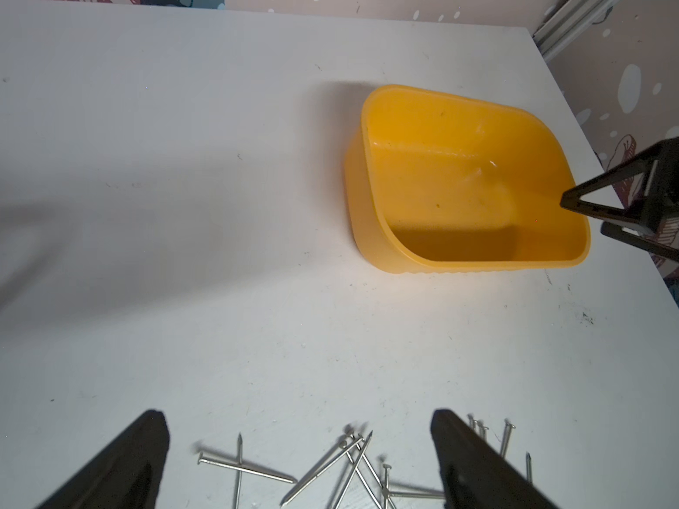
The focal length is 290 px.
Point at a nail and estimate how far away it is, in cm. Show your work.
Pixel: (203, 460)
Edge pixels: (198, 457), (294, 478)
Apparent size = √((294 - 198)² + (478 - 457)²) = 98 px
Physical size ≈ 7.1 cm
Distance from the camera = focal length · physical size / apparent size = 290 · 7.1 / 98 = 21.0 cm
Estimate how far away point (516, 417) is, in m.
0.286
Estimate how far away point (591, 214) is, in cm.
25.4
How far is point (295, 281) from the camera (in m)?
0.258
